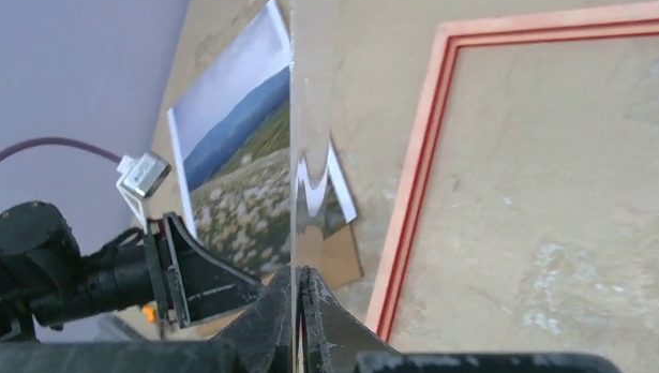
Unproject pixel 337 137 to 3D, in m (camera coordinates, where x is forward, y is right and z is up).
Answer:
(0.586, 0.009, 0.061)

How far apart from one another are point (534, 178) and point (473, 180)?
0.057m

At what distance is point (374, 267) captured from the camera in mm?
513

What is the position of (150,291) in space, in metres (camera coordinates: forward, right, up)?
(0.394, -0.155, -0.091)

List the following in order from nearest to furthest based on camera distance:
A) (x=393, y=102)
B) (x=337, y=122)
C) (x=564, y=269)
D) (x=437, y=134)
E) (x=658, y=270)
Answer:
1. (x=658, y=270)
2. (x=564, y=269)
3. (x=437, y=134)
4. (x=393, y=102)
5. (x=337, y=122)

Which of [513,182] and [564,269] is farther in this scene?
[513,182]

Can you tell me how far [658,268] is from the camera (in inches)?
14.14

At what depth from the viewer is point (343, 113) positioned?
23.20 inches

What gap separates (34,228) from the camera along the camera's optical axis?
35.3 centimetres

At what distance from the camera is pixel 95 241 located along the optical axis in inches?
32.86

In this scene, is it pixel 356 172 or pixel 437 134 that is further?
pixel 356 172

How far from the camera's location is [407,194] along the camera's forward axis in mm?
497

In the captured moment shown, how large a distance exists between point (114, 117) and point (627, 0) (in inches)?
30.49

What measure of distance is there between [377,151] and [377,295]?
6.43 inches

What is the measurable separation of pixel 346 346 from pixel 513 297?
1.246ft

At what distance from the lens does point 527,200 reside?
1.407ft

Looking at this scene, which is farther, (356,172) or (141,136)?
(141,136)

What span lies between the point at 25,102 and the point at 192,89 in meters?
0.266

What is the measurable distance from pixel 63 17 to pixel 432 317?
29.00 inches

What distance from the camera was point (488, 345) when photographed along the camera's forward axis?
1.383ft

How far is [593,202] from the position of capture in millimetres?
396

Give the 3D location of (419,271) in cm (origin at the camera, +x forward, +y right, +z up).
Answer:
(47.9, 9.1, -8.7)

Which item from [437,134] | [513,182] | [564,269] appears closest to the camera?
[564,269]
